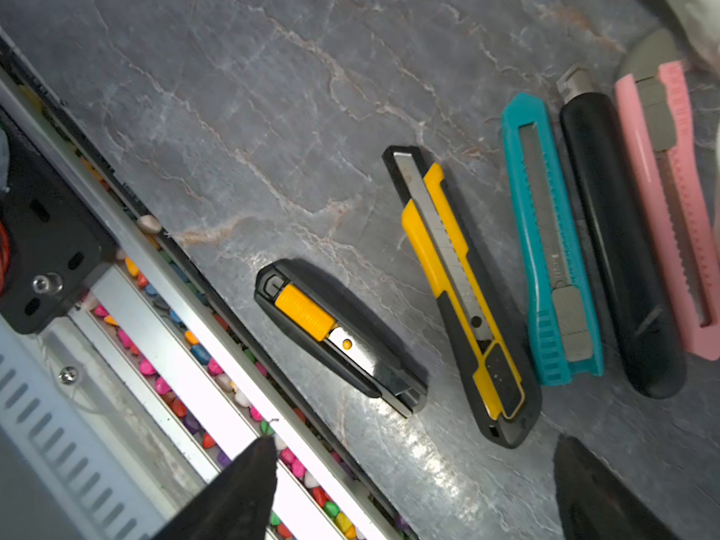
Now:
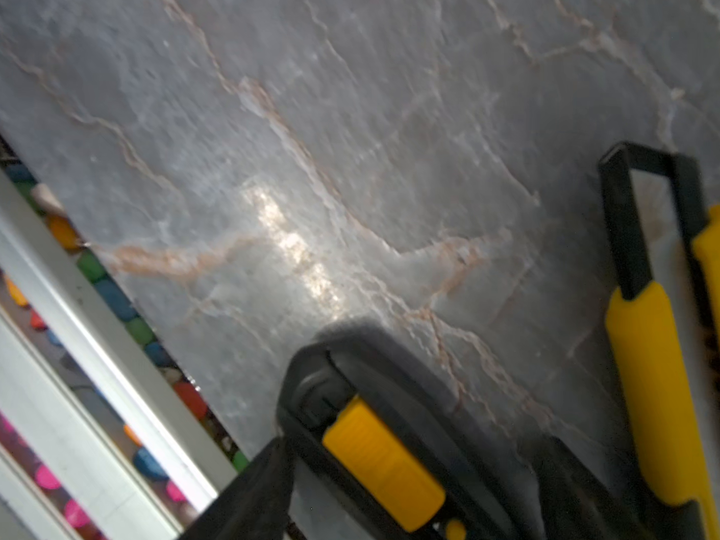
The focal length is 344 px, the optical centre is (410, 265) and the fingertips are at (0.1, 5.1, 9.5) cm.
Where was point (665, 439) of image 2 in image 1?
[428, 266]
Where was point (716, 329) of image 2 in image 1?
[438, 212]
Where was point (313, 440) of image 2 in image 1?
[271, 306]
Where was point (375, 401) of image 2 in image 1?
[297, 283]
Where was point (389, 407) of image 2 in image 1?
[304, 284]
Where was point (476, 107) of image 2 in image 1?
[337, 144]
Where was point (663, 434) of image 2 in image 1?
[426, 264]
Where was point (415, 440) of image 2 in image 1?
[318, 298]
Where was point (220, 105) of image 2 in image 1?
[227, 161]
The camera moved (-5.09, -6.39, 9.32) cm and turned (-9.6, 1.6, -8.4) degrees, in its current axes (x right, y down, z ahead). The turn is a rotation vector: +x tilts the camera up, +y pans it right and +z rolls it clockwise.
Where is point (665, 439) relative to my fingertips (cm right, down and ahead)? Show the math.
Match in image 1: (428, 266)
Lens distortion: small
Corrected for the turn = (428, 266) rotated by (9.6, -1.6, 8.4) degrees = (422, 210)
Parallax in x = 422 − 665 = -243 px
Pixels from centre = 422 − 410 = 12 px
Depth = (focal length × move right − pixels from centre × move ahead) ÷ parallax = (344 × (-5.09) − 12 × 9.32) ÷ (-243) = (-1750.96 − 111.84) ÷ (-243) = -1862.8 ÷ (-243) = 7.7 cm
Right of the camera ≈ 5.7 cm
Down from the camera ≈ 3.6 cm
Offset = (right, down, depth) − fingertips = (5.7, 3.6, 7.7) − (0.1, 5.1, 9.5) = (5.6, -1.5, -1.8) cm
Would closing now pinch that exact spot? no
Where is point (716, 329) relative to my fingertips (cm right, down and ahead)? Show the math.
Match in image 1: (438, 212)
Lens distortion: small
Corrected for the turn = (438, 212) rotated by (9.6, -1.6, 8.4) degrees = (441, 155)
Parallax in x = 441 − 716 = -275 px
Pixels from centre = 441 − 410 = 31 px
Depth = (focal length × move right − pixels from centre × move ahead) ÷ parallax = (344 × (-5.09) − 31 × 9.32) ÷ (-275) = (-1750.96 − 288.92) ÷ (-275) = -2039.88 ÷ (-275) = 7.4 cm
Right of the camera = (x − centre x) × depth ÷ focal length = (716 − 410) × 7.4 ÷ 344 = 6.6 cm
Down from the camera = (y − centre y) × depth ÷ focal length = (329 − 265) × 7.4 ÷ 344 = 1.4 cm
Offset = (right, down, depth) − fingertips = (6.6, 1.4, 7.4) − (0.1, 5.1, 9.5) = (6.5, -3.7, -2.1) cm
Would closing now pinch that exact spot? no
